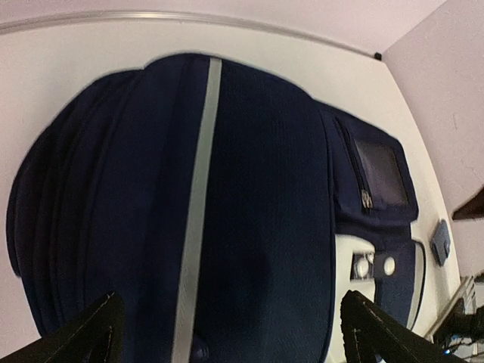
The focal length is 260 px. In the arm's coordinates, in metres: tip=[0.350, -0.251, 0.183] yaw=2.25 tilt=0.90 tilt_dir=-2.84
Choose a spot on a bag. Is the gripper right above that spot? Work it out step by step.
Bag: at (180, 151)
Going straight down, the gripper lands at: (207, 298)
Error right in the image ≈ -0.020 m
Error up in the image ≈ 0.079 m
Image right, in the arm's axes = (cos(yaw), sin(yaw)) = (cos(2.25), sin(2.25)) = (-0.628, 0.778)
Image up, in the arm's axes = (-sin(yaw), cos(yaw)) = (-0.778, -0.628)
Move = error right × image right + error up × image up = -0.020 × (-0.628, 0.778) + 0.079 × (-0.778, -0.628) = (-0.049, -0.065) m
Target = tip + move = (0.350, -0.251) + (-0.049, -0.065) = (0.301, -0.316) m
Distance to move = √((-0.049)² + (-0.065)²) = 0.081 m
Lined up (within 0.02 m)? 0.081 ≥ 0.02, so no
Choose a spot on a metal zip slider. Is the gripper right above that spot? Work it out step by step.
Metal zip slider: at (367, 202)
Going straight down, the gripper lands at: (207, 298)
Error right in the image ≈ 0.156 m
Error up in the image ≈ 0.072 m
Image right, in the arm's axes = (cos(yaw), sin(yaw)) = (cos(2.25), sin(2.25)) = (-0.628, 0.778)
Image up, in the arm's axes = (-sin(yaw), cos(yaw)) = (-0.778, -0.628)
Move = error right × image right + error up × image up = 0.156 × (-0.628, 0.778) + 0.072 × (-0.778, -0.628) = (-0.154, 0.076) m
Target = tip + move = (0.350, -0.251) + (-0.154, 0.076) = (0.196, -0.175) m
Distance to move = √((-0.154)² + 0.076²) = 0.172 m
Lined up (within 0.02 m)? 0.172 ≥ 0.02, so no
